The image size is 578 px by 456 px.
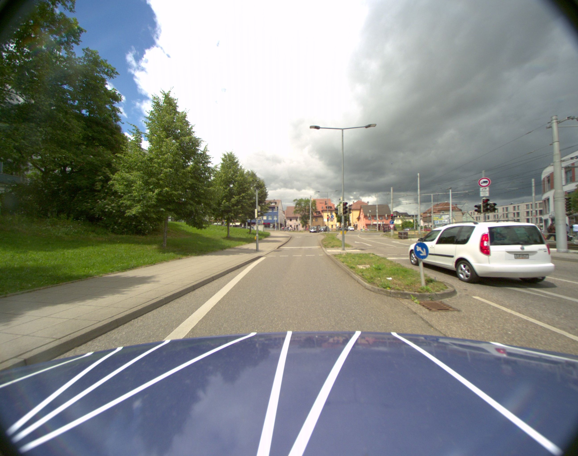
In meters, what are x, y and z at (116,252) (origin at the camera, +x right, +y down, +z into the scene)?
(-8.38, 1.07, 9.81)

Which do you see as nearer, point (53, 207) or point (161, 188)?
point (161, 188)

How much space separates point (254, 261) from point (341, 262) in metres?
4.27

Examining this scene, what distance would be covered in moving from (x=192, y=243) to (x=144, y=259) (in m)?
6.58

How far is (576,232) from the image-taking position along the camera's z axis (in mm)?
19468

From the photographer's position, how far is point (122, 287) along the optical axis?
550cm

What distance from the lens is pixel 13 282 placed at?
5094 mm

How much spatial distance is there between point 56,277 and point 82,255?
3799mm

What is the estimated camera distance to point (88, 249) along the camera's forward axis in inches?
397

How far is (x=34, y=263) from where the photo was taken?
6.72 metres

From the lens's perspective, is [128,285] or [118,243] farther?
[118,243]

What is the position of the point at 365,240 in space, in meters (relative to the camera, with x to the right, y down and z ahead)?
(9.95, 1.35, 26.68)

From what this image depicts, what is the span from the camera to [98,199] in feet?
47.3

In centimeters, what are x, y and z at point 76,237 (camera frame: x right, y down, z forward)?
(-1235, 39, 1173)

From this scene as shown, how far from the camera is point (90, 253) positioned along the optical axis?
30.0ft

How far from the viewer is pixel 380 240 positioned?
86.0ft

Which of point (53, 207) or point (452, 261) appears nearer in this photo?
point (452, 261)

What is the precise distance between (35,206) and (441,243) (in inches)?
961

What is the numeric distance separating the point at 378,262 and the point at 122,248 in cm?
1316

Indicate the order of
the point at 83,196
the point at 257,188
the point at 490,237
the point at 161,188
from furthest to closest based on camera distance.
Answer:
the point at 257,188 → the point at 83,196 → the point at 161,188 → the point at 490,237

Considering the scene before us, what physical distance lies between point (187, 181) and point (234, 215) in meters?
8.98

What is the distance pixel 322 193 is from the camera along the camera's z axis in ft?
129

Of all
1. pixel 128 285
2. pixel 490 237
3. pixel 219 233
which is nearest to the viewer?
pixel 490 237
